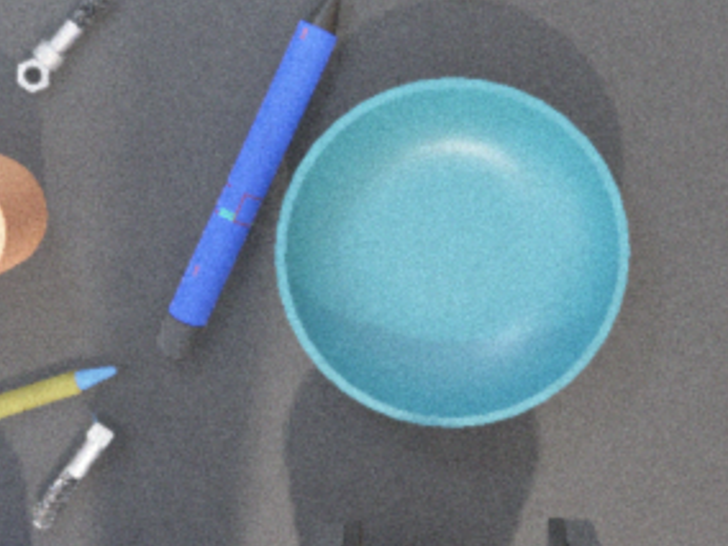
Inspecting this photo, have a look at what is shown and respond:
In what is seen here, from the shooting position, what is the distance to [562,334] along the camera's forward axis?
0.377 meters

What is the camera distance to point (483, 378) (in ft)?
1.256

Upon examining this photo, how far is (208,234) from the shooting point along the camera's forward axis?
379 millimetres

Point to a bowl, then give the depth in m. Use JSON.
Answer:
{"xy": [452, 252], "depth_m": 0.385}

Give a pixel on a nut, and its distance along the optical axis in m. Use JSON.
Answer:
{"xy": [24, 75], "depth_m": 0.378}

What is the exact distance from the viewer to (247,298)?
0.395 metres

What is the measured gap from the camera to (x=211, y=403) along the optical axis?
0.402 meters

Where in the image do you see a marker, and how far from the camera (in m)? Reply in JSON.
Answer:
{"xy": [249, 178], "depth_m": 0.373}

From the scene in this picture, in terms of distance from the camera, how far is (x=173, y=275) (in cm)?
39.4

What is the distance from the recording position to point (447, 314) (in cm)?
38.9

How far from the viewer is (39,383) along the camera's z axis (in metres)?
0.397

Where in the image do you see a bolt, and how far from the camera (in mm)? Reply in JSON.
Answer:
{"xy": [78, 465], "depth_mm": 397}
